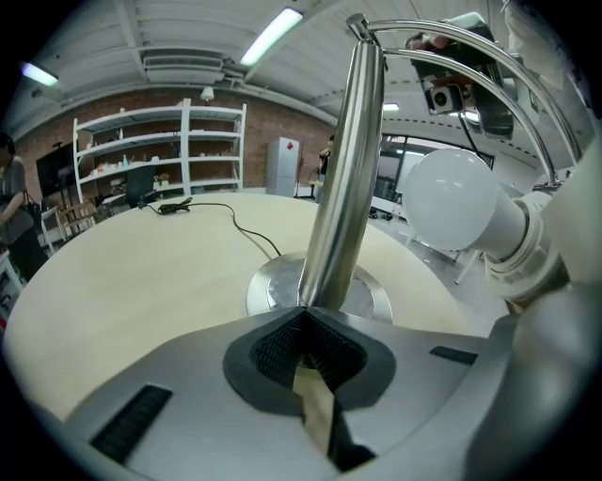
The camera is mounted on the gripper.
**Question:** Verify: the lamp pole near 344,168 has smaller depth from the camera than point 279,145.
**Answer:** yes

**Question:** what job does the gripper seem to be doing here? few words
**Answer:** Handling a lamp's light bulb

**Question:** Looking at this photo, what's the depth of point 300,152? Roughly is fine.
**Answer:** 12 ft

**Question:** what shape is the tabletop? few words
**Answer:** Round, like a disc

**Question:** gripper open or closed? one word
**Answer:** Open

